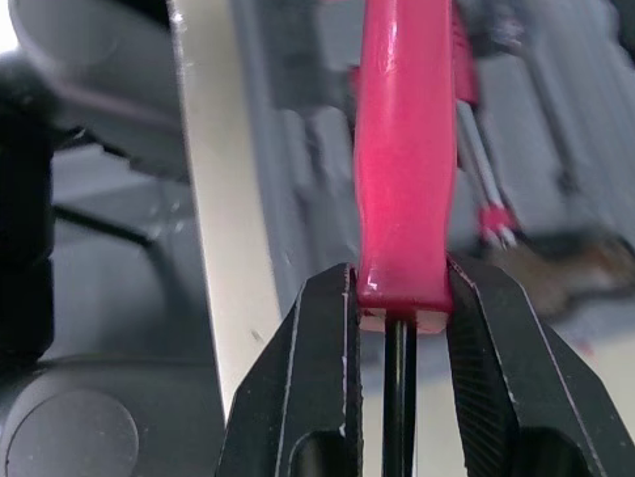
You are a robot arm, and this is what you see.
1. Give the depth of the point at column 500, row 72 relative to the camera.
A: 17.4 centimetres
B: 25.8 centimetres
A
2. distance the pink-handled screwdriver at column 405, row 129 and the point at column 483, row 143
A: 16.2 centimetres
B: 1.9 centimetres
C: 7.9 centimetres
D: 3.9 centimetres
C
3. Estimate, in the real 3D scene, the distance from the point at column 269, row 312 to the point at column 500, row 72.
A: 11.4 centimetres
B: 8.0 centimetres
A
